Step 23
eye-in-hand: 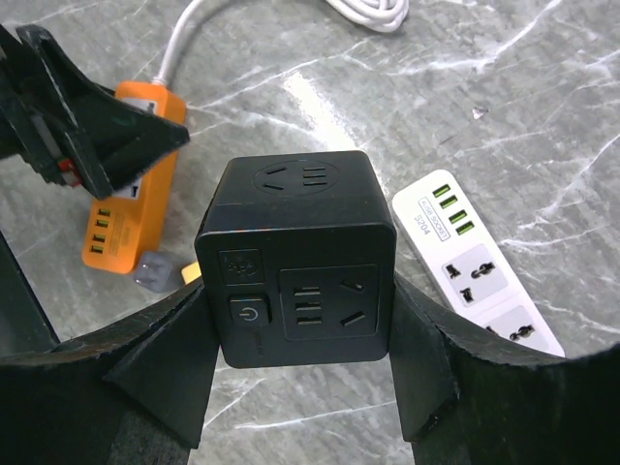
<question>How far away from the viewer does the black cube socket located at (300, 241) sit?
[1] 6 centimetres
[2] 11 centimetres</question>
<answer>2</answer>
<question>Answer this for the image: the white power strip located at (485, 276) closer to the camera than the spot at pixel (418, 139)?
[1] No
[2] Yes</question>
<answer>2</answer>
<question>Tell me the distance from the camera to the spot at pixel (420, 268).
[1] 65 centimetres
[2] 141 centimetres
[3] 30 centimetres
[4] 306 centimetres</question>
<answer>3</answer>
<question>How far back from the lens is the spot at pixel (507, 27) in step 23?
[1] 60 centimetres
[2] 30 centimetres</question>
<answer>2</answer>
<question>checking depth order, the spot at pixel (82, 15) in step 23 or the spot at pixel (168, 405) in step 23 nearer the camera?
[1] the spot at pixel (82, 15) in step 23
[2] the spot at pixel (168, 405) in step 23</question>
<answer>2</answer>
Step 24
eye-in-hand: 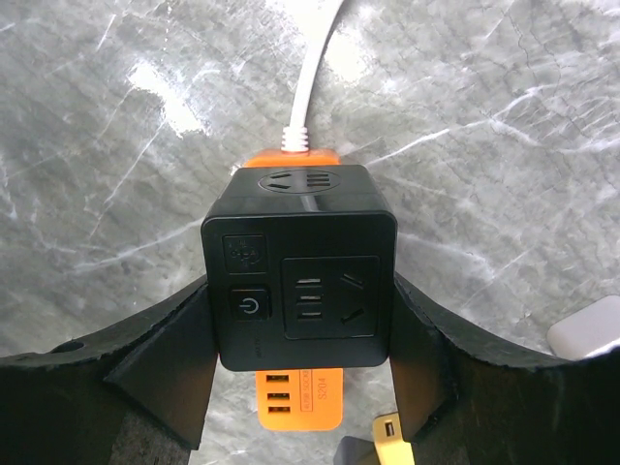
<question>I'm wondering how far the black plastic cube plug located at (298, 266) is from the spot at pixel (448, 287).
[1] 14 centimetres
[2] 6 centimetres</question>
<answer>1</answer>
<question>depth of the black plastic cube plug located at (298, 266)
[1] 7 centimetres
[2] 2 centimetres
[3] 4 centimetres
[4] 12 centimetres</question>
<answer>4</answer>
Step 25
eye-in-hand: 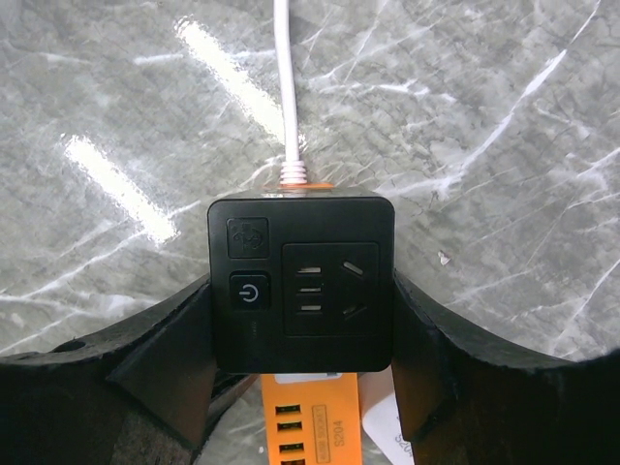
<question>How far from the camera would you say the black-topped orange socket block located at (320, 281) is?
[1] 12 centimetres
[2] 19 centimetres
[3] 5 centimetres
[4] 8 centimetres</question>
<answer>1</answer>
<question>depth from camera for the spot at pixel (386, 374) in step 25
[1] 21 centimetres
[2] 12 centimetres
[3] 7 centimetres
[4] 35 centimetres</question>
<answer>1</answer>
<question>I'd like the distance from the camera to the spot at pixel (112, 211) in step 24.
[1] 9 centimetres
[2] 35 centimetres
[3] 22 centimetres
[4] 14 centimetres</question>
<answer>3</answer>
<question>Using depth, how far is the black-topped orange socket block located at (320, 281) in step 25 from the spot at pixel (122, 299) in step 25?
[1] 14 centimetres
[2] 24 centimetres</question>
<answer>1</answer>
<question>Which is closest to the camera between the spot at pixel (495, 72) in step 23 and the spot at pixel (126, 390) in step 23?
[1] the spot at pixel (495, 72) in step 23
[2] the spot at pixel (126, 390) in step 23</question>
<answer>2</answer>
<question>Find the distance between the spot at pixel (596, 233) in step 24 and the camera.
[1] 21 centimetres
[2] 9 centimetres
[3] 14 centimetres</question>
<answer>1</answer>
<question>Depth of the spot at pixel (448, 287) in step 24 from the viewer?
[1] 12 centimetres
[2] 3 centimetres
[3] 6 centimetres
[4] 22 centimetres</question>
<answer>4</answer>
